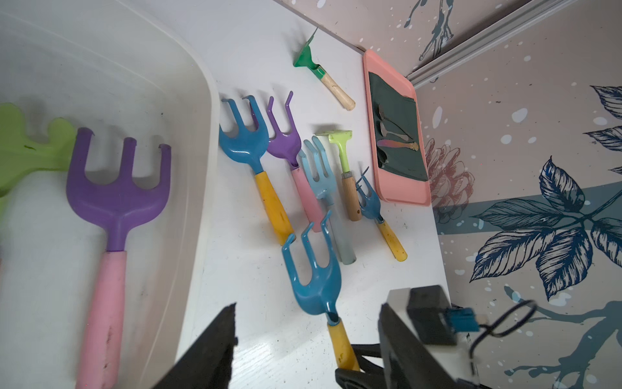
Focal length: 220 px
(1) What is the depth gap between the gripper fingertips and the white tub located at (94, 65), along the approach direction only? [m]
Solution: That'd be 0.181 m.
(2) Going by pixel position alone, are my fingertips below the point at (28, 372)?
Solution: Nope.
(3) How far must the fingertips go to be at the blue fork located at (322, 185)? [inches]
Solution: Distance is 11.4 in.
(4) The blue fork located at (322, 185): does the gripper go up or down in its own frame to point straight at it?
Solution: Go down.
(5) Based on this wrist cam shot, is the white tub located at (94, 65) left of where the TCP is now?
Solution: yep
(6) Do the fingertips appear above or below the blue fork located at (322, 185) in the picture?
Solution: The fingertips appear below the blue fork located at (322, 185) in the picture.
